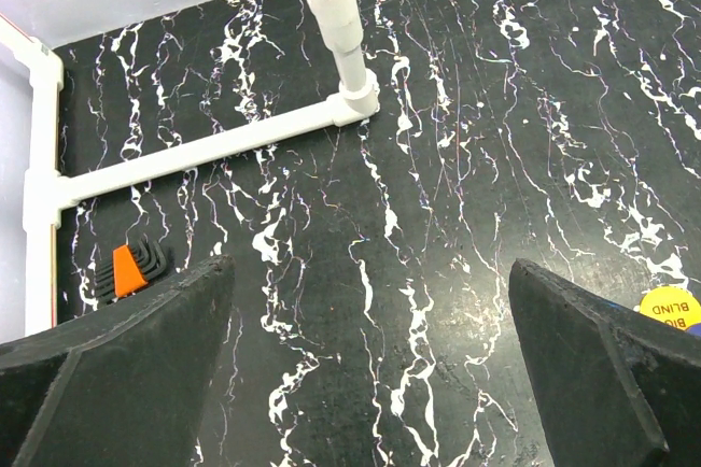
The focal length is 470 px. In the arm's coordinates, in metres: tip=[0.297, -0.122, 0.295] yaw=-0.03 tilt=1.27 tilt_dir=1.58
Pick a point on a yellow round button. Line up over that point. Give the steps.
Yellow round button: at (669, 305)
Spot straight below the gripper: (419, 354)
Offset right in the picture ≈ 0.209 m
Offset up in the picture ≈ 0.035 m
Picture right, in the arm's axes = (cos(yaw), sin(yaw)) = (cos(-0.03), sin(-0.03)) = (1.000, -0.030)
Picture up, in the arm's axes = (-sin(yaw), cos(yaw)) = (0.030, 1.000)
Move = offset right × picture right + offset up × picture up = 0.209 × (1.000, -0.030) + 0.035 × (0.030, 1.000) = (0.210, 0.029) m
Target = tip + move = (0.297, -0.122) + (0.210, 0.029) = (0.507, -0.093) m
Distance to move = √(0.210² + 0.029²) = 0.212 m
Lined up to begin with (within 0.02 m)? 0.212 ≥ 0.02, so no
